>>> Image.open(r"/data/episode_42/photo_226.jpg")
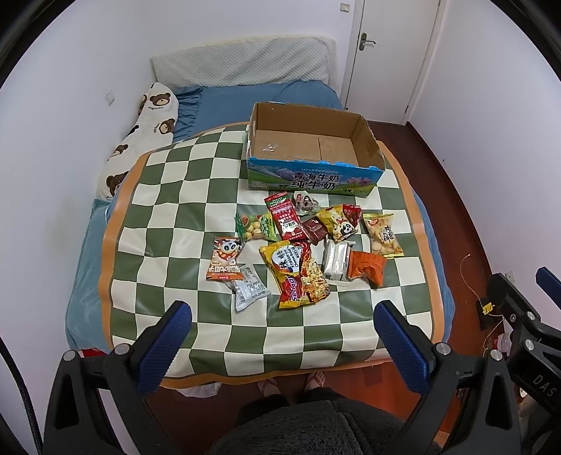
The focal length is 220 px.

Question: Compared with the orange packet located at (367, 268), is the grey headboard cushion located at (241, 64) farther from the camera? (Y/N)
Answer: Y.

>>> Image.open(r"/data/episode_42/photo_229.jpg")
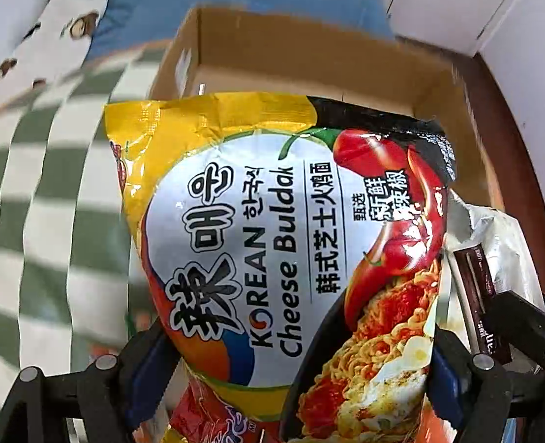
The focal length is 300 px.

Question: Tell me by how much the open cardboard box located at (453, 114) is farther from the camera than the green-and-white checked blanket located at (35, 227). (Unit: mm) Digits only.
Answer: 78

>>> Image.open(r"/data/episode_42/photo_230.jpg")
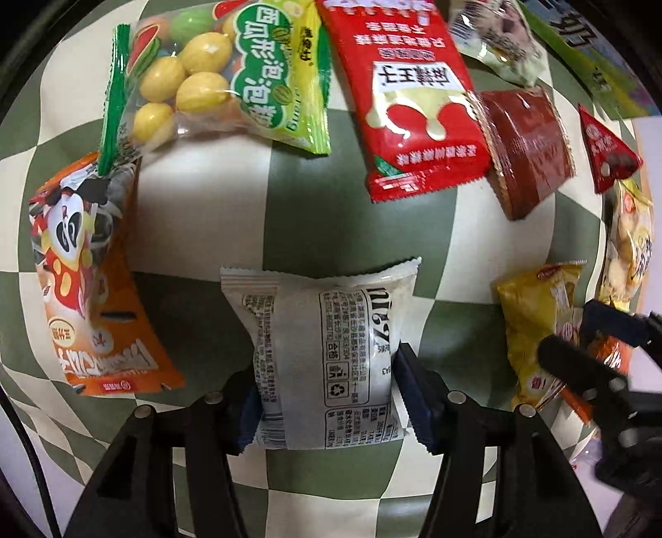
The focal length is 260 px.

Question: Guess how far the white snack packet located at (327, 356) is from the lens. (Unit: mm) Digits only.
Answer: 83

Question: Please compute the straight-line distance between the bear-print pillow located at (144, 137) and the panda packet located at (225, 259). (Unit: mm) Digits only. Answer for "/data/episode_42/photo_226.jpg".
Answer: 1111

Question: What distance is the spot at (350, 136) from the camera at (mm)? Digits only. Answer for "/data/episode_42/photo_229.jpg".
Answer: 77

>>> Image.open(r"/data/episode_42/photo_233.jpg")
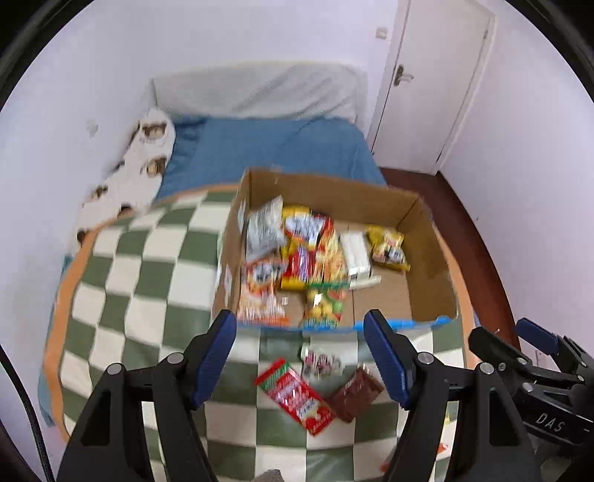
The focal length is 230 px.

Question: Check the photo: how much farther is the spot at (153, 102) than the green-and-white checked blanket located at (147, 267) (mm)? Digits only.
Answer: 808

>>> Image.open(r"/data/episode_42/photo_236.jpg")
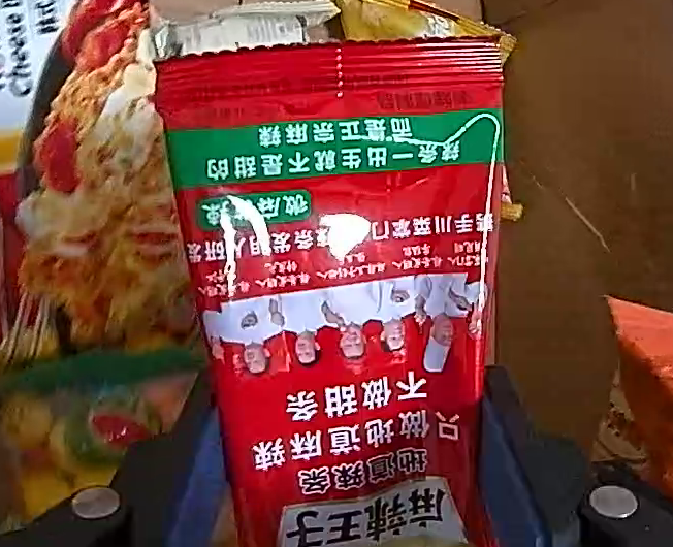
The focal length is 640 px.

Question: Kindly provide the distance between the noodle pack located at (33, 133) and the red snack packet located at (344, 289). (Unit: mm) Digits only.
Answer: 115

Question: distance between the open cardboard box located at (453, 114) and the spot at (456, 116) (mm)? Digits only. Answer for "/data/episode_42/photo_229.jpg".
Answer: 7

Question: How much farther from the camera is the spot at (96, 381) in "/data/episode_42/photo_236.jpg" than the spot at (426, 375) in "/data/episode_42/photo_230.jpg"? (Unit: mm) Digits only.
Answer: 94

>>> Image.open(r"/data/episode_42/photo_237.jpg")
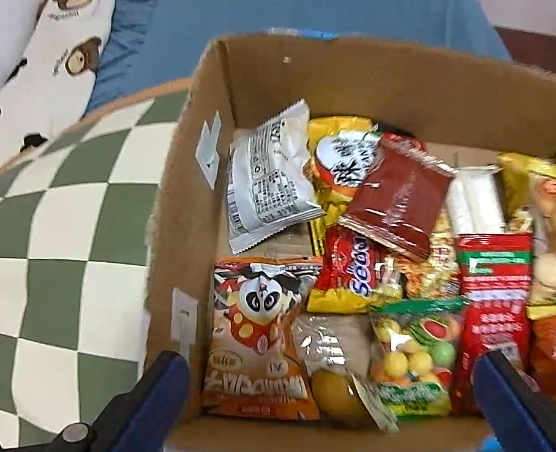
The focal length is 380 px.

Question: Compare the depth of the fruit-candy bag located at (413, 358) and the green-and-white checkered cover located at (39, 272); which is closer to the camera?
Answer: fruit-candy bag

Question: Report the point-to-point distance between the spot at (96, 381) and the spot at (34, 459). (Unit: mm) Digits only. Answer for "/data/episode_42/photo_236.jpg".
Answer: 33

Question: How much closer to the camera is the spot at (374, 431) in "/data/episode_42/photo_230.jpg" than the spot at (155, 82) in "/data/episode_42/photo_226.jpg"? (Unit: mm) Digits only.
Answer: 1226

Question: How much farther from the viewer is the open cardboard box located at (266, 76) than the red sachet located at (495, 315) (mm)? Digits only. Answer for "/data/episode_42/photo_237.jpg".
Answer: 36

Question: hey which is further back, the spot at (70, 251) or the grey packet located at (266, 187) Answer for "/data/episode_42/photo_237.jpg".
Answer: spot at (70, 251)

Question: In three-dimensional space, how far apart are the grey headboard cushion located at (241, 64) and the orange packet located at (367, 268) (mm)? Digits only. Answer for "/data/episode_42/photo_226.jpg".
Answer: 1762

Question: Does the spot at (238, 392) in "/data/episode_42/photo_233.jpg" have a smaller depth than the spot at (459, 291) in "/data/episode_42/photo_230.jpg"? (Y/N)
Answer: N.

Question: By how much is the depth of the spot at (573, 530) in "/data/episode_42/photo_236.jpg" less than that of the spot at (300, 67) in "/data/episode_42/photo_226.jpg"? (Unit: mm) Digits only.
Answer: 1359

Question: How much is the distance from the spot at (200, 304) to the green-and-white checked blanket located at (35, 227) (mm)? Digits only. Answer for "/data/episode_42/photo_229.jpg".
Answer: 239

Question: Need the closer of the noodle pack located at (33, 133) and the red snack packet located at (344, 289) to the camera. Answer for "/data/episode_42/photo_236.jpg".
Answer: red snack packet

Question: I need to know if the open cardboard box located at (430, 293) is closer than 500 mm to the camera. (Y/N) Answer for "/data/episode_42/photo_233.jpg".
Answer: Y.

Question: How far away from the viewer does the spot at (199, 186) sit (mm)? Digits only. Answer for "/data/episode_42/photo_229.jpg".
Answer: 77

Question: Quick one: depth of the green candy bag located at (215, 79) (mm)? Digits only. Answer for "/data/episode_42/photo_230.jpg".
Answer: 57

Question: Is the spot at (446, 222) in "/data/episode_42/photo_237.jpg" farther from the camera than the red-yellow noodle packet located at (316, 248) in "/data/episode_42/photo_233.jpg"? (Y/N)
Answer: N.

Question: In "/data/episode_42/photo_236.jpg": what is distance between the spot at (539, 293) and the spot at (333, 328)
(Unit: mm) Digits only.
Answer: 178

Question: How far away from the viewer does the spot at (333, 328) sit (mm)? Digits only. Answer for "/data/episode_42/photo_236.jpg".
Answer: 101

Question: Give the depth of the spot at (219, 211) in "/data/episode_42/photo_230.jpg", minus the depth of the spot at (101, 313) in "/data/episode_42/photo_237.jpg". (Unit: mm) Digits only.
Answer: -181

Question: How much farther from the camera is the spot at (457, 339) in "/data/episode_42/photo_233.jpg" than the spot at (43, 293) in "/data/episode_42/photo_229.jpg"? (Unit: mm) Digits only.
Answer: 146

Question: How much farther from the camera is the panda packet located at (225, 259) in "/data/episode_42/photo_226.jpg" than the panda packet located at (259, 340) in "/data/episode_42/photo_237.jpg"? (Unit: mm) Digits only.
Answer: 146

